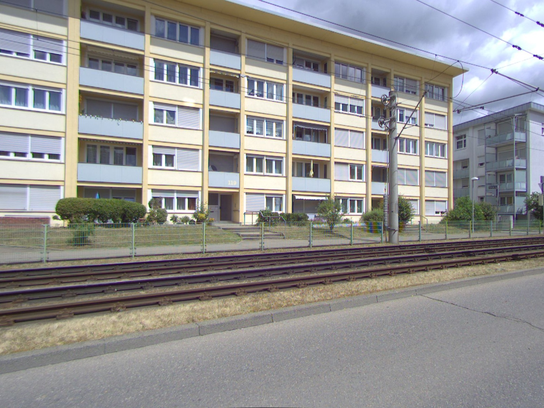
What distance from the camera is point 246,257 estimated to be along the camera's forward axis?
38.6ft

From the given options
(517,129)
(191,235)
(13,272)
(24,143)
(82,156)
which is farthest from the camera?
(517,129)

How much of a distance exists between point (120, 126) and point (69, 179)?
13.2ft

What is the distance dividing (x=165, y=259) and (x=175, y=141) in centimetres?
1258

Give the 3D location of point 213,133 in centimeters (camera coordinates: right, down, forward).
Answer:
(-391, -452, 2221)

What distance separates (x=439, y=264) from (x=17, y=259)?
41.0 feet

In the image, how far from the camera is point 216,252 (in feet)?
40.5

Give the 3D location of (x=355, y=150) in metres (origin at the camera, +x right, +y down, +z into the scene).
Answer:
(6.87, -4.19, 27.64)

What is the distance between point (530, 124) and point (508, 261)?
131 feet

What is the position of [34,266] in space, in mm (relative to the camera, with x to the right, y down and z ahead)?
(-6786, 1700, 9462)

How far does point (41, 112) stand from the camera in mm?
18208

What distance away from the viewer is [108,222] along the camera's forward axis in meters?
17.7

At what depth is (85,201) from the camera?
16.9 meters

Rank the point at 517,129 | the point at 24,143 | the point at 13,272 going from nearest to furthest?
the point at 13,272
the point at 24,143
the point at 517,129

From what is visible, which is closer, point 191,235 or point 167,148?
point 191,235

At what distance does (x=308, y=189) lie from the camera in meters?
25.4

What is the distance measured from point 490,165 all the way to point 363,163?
24244mm

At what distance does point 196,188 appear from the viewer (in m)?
22.0

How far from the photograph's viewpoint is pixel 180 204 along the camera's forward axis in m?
21.9

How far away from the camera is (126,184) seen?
1988cm

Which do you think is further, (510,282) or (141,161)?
(141,161)

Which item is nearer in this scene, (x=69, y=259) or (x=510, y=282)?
(x=510, y=282)

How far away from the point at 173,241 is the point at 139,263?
4632 millimetres
